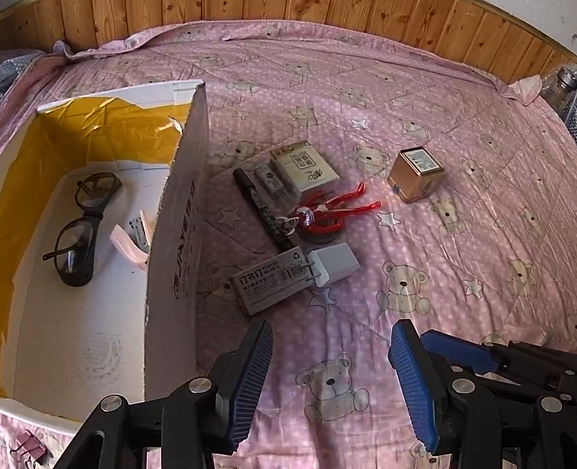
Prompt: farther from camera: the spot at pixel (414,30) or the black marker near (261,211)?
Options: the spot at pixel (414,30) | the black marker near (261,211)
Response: the spot at pixel (414,30)

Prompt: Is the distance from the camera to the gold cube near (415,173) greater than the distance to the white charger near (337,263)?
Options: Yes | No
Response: Yes

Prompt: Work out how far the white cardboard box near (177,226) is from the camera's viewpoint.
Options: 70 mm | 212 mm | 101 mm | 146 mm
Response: 212 mm

